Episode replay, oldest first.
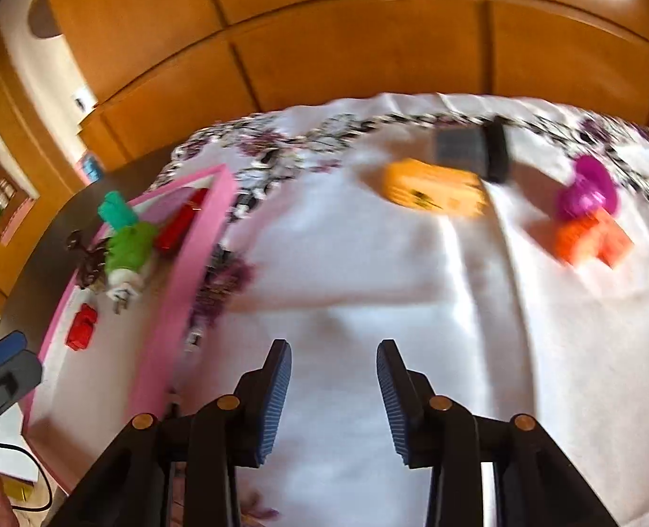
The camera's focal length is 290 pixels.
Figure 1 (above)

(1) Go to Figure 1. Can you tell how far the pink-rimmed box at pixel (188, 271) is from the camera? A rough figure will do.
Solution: 0.19 meters
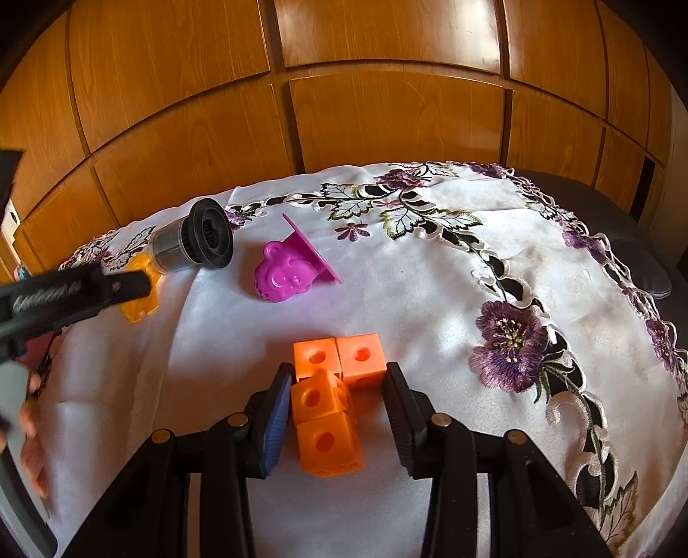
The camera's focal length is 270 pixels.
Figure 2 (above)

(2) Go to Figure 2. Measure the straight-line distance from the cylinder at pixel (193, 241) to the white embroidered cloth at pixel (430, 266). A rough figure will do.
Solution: 0.17 meters
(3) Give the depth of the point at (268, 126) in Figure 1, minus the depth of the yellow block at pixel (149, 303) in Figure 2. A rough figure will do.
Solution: 0.20 meters
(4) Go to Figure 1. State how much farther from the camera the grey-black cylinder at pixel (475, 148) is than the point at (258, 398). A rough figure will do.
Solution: 0.10 meters
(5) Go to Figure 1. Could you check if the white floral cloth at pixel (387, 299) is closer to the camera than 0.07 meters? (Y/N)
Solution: N
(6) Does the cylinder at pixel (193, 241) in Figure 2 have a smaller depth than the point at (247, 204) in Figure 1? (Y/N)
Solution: Y
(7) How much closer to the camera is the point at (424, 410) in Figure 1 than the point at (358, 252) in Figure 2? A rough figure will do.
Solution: 0.13 meters
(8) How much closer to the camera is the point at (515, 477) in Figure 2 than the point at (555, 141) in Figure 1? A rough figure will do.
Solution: 0.17 meters
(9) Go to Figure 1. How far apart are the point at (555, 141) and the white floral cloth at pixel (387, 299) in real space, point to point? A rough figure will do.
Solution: 0.27 meters
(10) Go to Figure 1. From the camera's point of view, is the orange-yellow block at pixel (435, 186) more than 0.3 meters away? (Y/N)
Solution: N
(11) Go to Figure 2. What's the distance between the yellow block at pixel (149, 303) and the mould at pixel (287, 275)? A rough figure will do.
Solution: 0.12 meters
